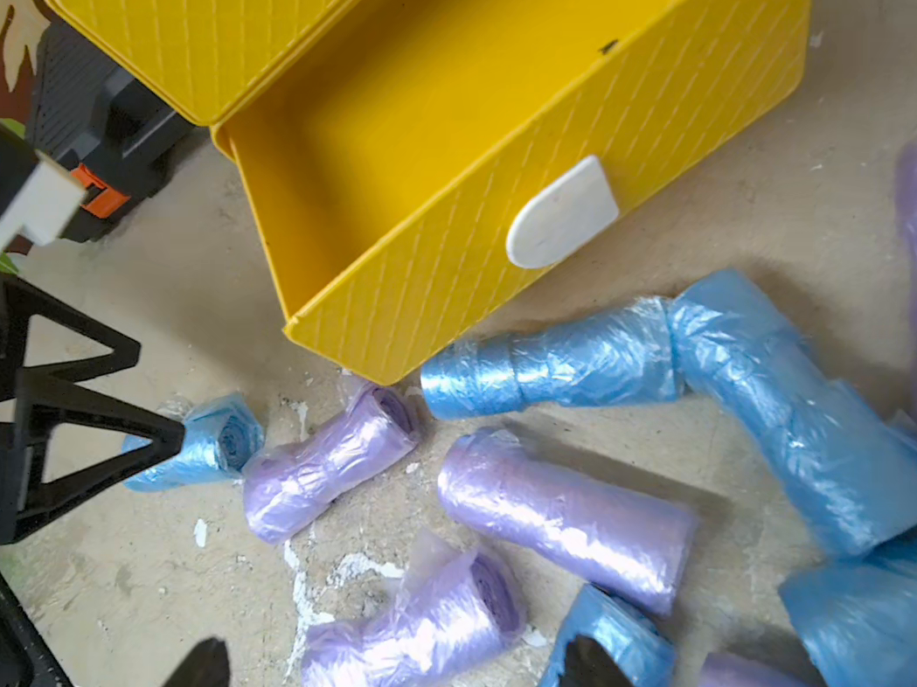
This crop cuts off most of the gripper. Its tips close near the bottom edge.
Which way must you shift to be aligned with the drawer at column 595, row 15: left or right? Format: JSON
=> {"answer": "right"}
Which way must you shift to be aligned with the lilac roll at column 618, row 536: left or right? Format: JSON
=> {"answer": "right"}
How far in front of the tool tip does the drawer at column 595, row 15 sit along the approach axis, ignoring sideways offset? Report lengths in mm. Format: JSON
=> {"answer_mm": 223}
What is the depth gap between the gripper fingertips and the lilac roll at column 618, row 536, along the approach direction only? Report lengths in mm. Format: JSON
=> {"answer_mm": 108}
